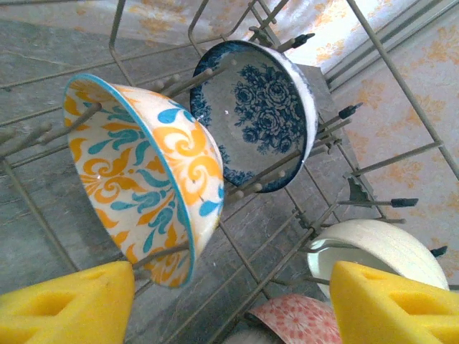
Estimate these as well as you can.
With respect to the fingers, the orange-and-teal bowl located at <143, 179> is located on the left.
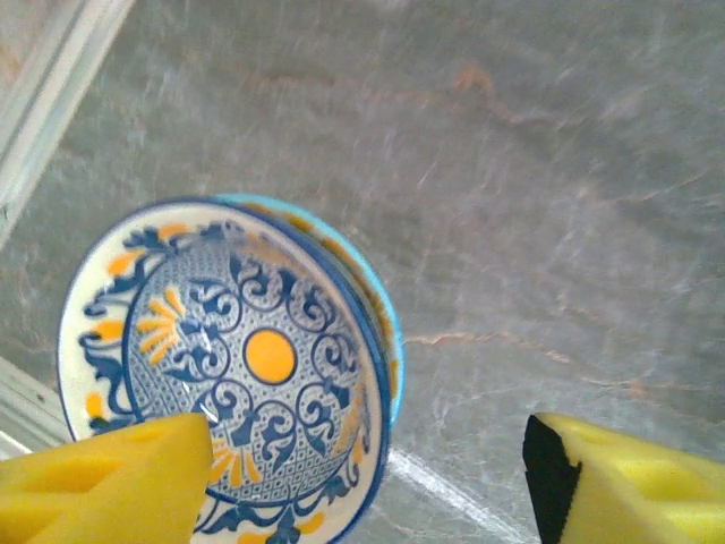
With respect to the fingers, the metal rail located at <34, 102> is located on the left.
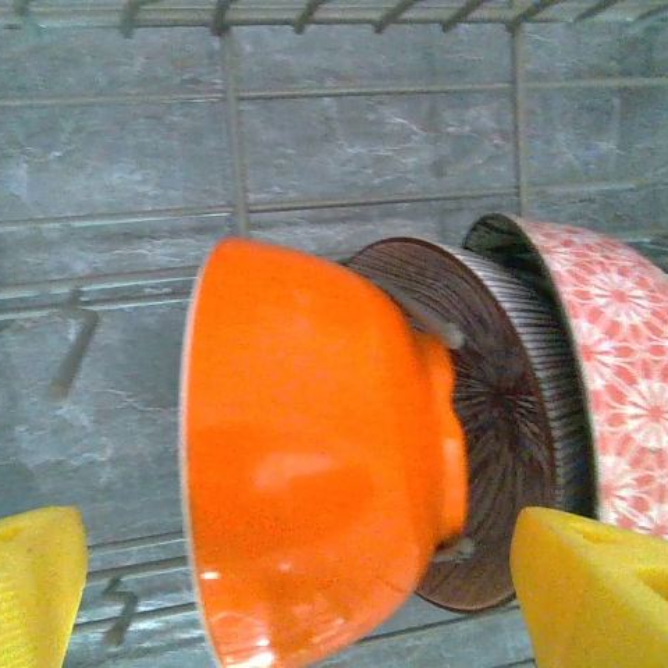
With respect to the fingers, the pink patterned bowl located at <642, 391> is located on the right.
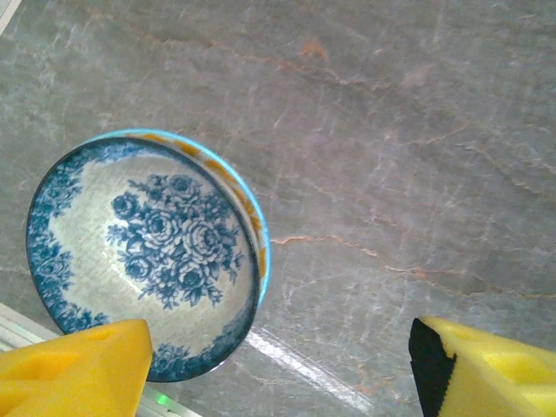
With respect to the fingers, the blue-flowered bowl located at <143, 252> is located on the left.
